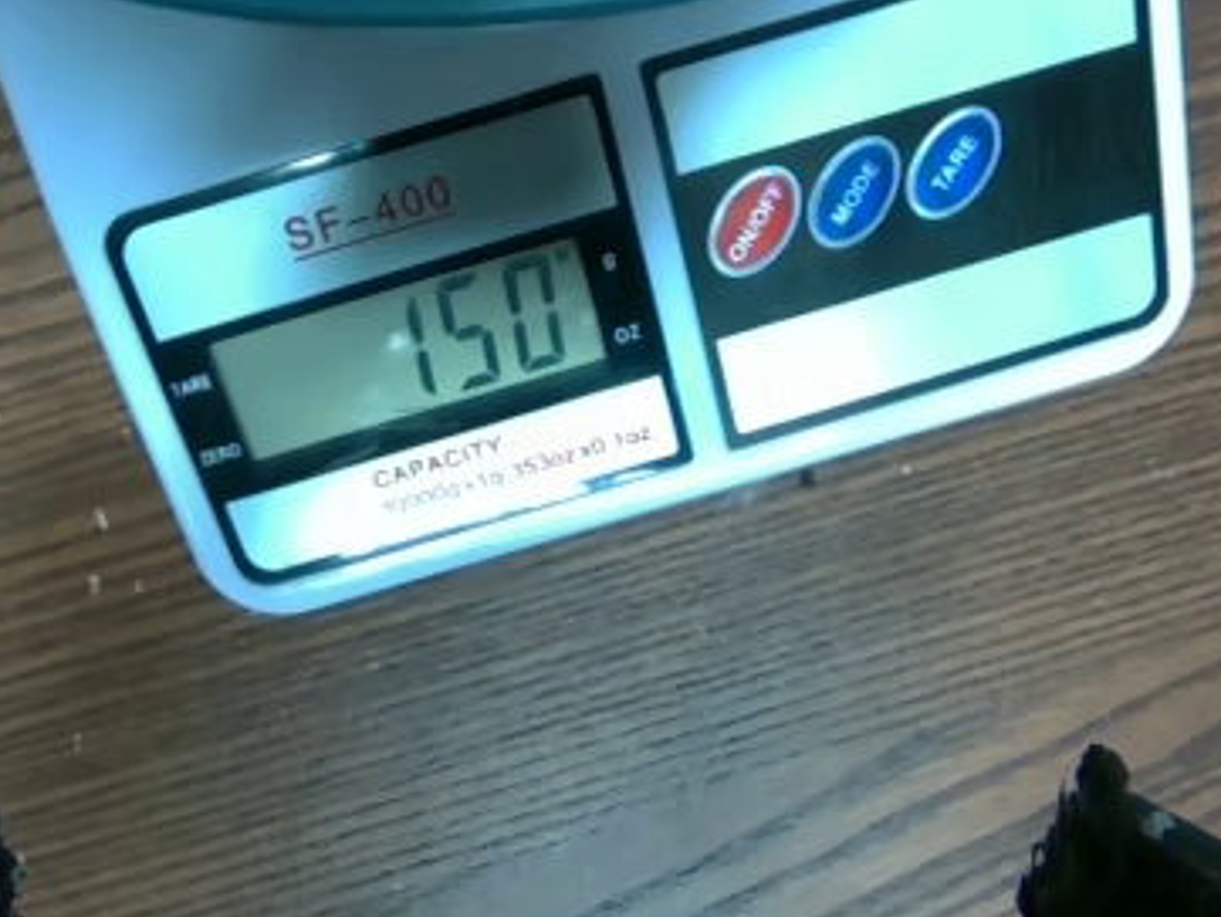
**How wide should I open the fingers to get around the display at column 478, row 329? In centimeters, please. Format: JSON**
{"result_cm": 1.8}

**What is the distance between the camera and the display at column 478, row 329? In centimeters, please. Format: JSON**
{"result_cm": 15.3}

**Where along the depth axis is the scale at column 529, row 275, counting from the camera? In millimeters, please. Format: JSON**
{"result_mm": 151}

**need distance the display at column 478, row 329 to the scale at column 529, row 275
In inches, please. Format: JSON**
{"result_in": 0.4}

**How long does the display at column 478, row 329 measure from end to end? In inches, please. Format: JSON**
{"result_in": 2.0}

